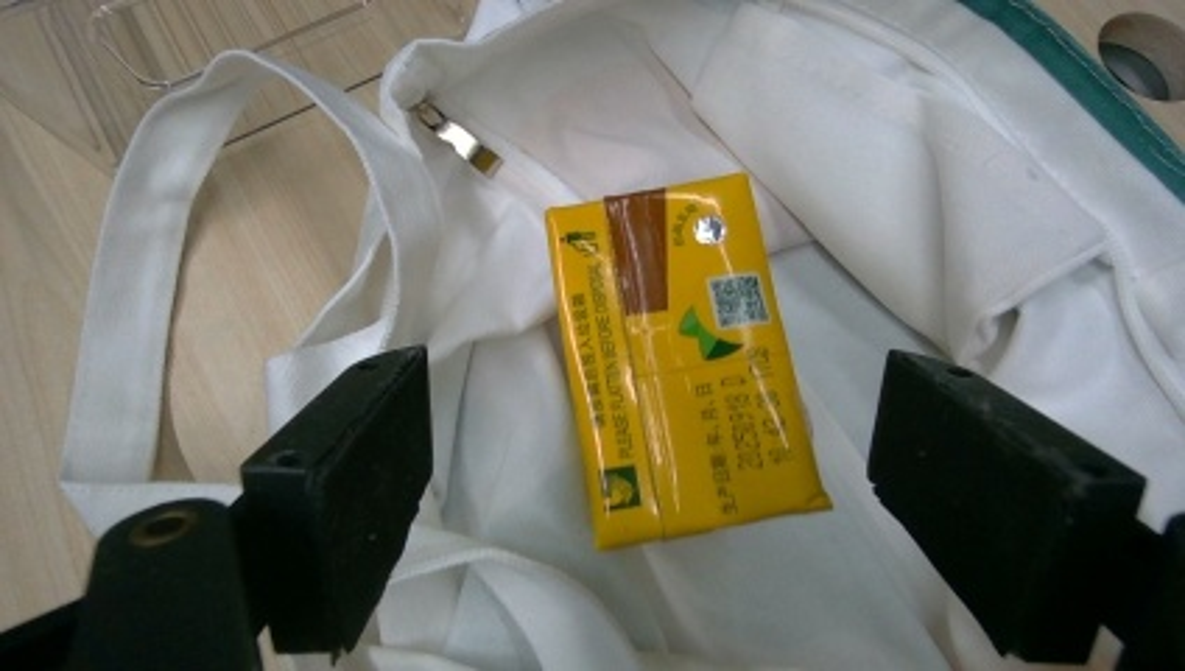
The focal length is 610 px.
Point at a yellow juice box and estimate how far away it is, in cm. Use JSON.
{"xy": [677, 350], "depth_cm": 10.7}
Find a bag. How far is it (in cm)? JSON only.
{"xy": [973, 227], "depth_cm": 17.9}
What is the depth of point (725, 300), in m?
0.11
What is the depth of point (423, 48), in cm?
17.5
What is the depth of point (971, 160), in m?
0.18
